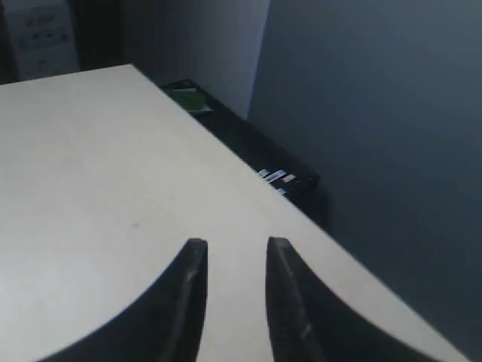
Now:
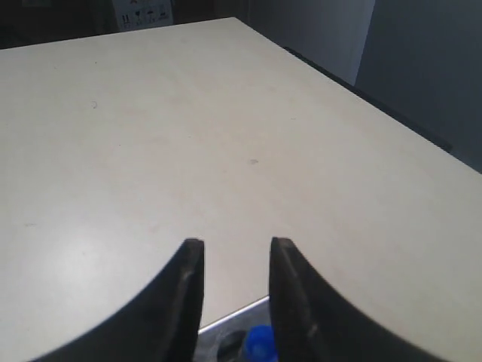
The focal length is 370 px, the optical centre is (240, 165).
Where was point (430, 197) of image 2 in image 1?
hidden
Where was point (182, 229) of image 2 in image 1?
[69, 301]
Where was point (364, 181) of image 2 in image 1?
[229, 238]
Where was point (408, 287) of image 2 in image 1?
[251, 331]
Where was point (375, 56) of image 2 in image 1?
[261, 99]
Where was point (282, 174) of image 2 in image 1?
[163, 237]
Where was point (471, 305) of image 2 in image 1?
hidden
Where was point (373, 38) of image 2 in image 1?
[258, 82]
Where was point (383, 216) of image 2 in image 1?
[240, 269]
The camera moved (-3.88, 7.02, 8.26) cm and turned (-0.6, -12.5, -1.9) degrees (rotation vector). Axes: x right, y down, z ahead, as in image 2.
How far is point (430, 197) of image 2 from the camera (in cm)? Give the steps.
In image 1: hidden, so can't triangulate
Depth by eye ~ 35.1 cm
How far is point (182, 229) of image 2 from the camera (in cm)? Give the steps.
In image 1: (69, 301)
Lens distortion: small
With the camera's turn undone = (69, 301) rotated by (0.6, 12.5, 1.9) degrees = (156, 283)
Parallax in y = 283 - 229 = 54 px
Pixels from centre = 283 - 165 = 118 px
Depth = (focal length * move down - pixels from centre * move ahead) / parallax = (370 * 7.02 - 118 * 8.26) / 54 = (2597.4 - 974.68) / 54 = 1622.72 / 54 = 30.1 cm
